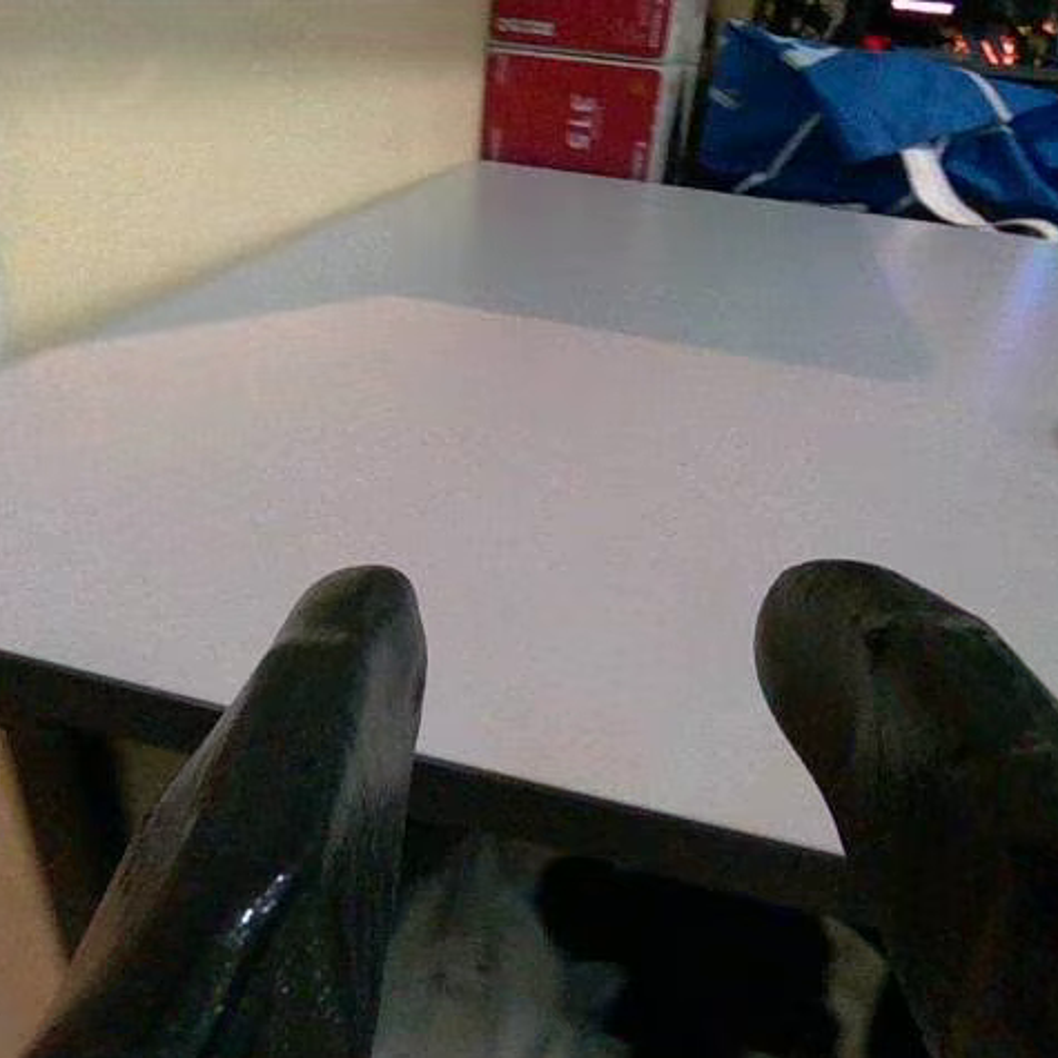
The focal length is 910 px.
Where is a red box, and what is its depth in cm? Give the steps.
Position in the image: (580, 79)
Edge pixels: (486, 105), (685, 125)
Size in pixels = √((685 − 486)² + (125 − 105)²) = 200 px
Real size ≈ 20.1 cm
Depth = focal length × real size / size in pixels = 910 × 20.1 / 200 = 91.5 cm
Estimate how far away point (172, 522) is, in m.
0.272
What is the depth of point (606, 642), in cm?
24.1
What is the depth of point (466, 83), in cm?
83.1
